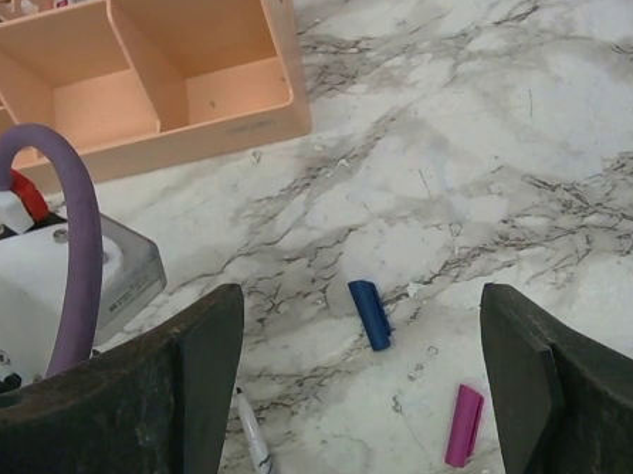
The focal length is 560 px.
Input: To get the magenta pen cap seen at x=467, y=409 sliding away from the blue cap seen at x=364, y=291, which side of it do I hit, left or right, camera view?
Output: Left
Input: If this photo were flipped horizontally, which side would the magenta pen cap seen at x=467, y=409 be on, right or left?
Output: Left
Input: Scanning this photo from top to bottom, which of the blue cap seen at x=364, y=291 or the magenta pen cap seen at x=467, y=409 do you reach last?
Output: The magenta pen cap
